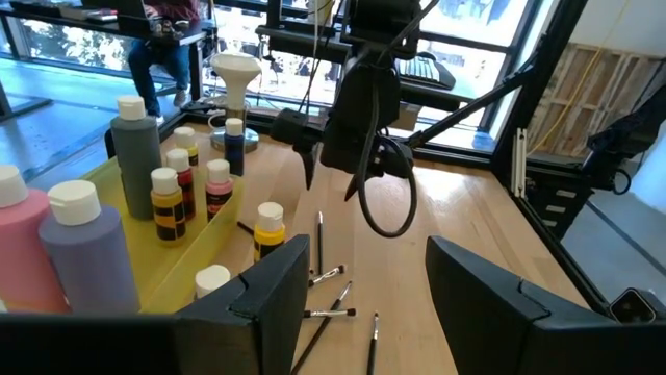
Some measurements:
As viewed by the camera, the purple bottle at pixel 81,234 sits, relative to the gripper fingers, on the left.
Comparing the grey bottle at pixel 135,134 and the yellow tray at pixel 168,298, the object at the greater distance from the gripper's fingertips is the grey bottle.
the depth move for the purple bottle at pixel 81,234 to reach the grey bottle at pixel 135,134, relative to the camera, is farther
